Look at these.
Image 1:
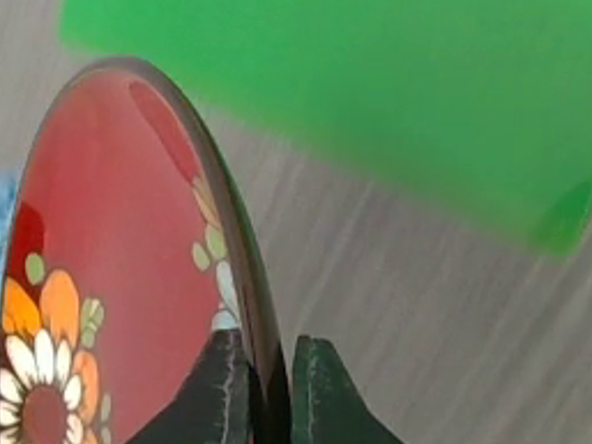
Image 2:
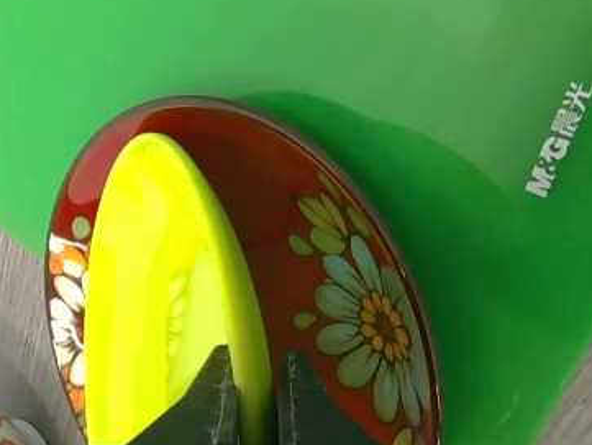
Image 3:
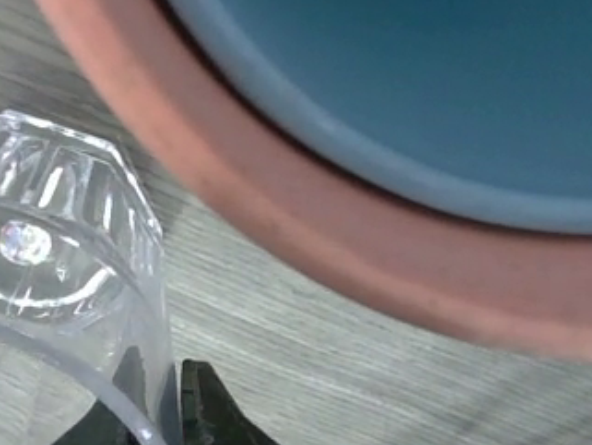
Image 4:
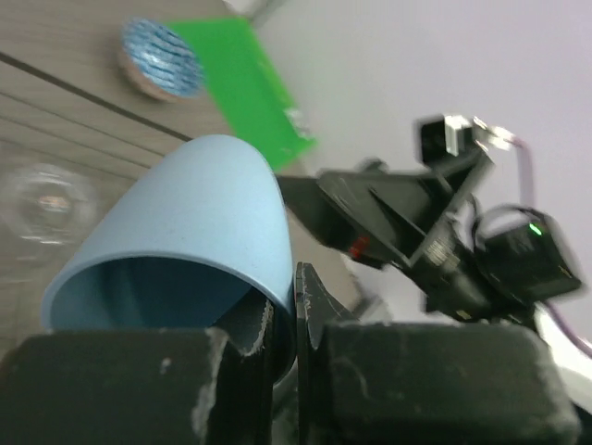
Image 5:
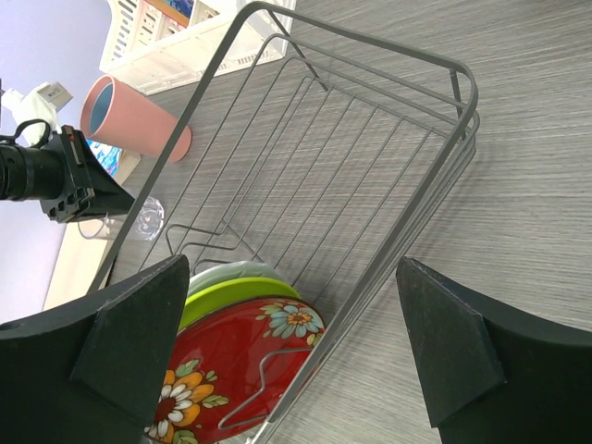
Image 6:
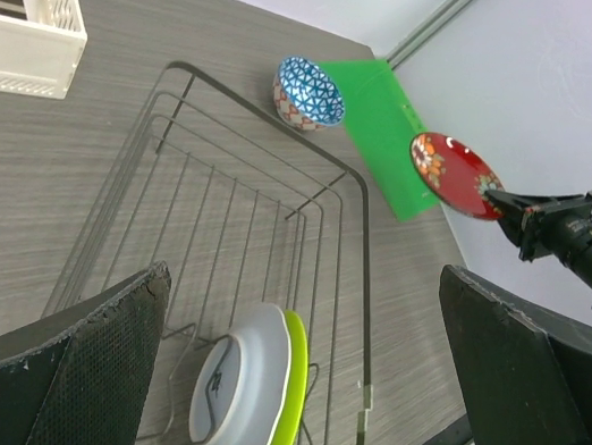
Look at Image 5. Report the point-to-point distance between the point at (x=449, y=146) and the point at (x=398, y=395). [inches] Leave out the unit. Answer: 8.0
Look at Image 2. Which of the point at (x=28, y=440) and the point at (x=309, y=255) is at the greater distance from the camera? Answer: point at (x=28, y=440)
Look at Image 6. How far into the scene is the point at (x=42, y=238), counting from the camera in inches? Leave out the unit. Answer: 15.2
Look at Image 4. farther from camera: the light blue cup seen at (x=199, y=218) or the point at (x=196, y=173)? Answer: point at (x=196, y=173)
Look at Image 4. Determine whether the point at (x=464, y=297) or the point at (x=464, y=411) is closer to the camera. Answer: point at (x=464, y=411)
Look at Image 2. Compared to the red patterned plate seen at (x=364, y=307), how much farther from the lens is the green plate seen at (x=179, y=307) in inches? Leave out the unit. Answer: 1.5
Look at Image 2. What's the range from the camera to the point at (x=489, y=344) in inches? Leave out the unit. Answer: 6.3
